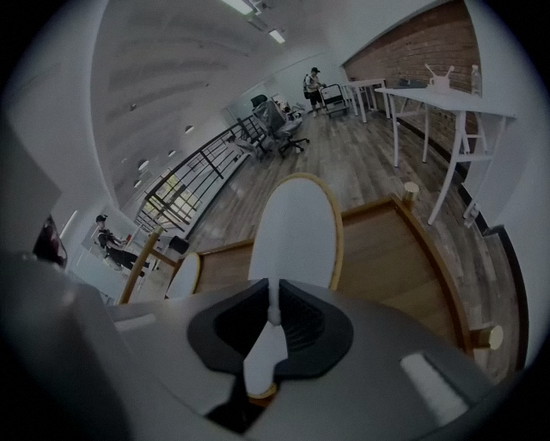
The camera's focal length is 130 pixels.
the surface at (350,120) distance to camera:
227 cm
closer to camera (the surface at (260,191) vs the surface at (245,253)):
the surface at (245,253)
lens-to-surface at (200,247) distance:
172 cm
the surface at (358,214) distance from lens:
21 cm
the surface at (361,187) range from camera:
107 cm
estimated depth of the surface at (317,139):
224 cm
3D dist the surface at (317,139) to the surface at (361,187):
167 cm
